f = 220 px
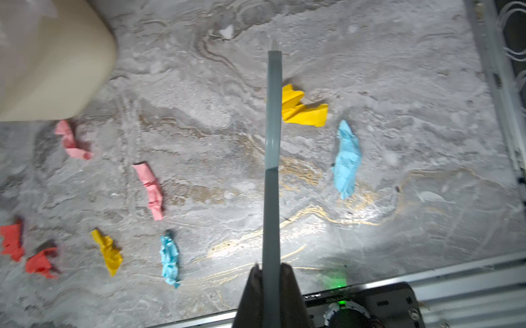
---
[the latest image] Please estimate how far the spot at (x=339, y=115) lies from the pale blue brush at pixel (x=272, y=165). about 235 millimeters
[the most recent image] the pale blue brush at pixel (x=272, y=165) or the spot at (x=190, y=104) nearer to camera the pale blue brush at pixel (x=272, y=165)
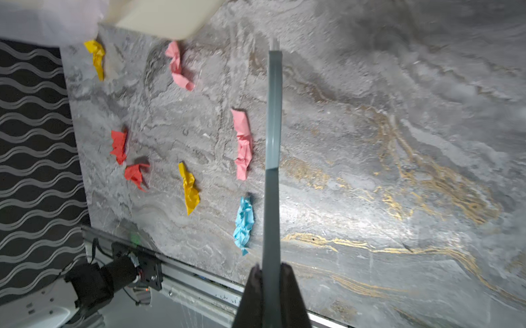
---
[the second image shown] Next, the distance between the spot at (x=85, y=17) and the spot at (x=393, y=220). about 357 millimeters
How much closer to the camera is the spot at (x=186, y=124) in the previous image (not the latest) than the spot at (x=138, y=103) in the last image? 98 millimeters
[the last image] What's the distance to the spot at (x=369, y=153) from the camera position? about 245 millimeters
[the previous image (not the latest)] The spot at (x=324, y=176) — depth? about 326 millimeters
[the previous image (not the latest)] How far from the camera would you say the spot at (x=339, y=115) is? about 308 millimeters
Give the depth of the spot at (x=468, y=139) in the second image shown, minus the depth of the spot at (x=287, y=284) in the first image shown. 116 millimeters
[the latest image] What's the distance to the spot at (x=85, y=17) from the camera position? about 199 millimeters
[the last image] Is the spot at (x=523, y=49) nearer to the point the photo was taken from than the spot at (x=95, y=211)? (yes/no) yes
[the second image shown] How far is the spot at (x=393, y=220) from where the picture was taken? about 245 millimeters
